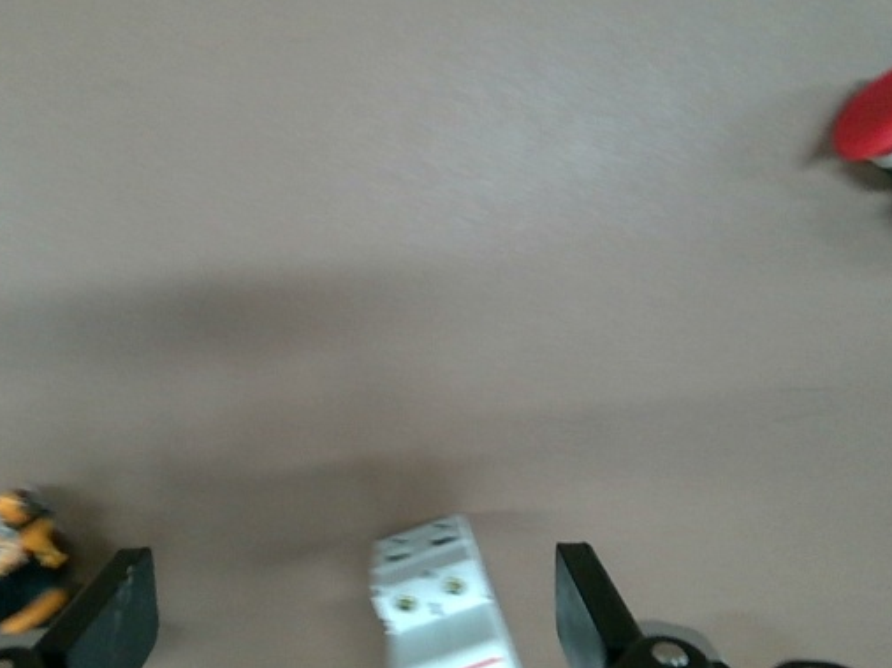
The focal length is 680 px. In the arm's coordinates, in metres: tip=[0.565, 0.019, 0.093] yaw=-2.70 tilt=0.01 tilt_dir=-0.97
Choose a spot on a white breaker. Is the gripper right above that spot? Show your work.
White breaker: pixel (444, 624)
Spot straight below the gripper: (369, 437)
Gap right in the picture ~ 0.024 m
Gap up in the picture ~ -0.051 m
Picture right, in the arm's axes = (cos(yaw), sin(yaw)) = (cos(-2.70), sin(-2.70)) = (-0.904, -0.427)
Picture up, in the arm's axes = (-sin(yaw), cos(yaw)) = (0.427, -0.904)
Move = gap right * picture right + gap up * picture up = 0.024 * (-0.904, -0.427) + (-0.051) * (0.427, -0.904) = (-0.043, 0.036) m
New position = tip + move = (0.565, 0.019) + (-0.043, 0.036) = (0.522, 0.055) m
Distance to move = sqrt((-0.043)**2 + 0.036**2) = 0.056 m
Lined up (within 0.02 m)? 0.056 >= 0.02, so no
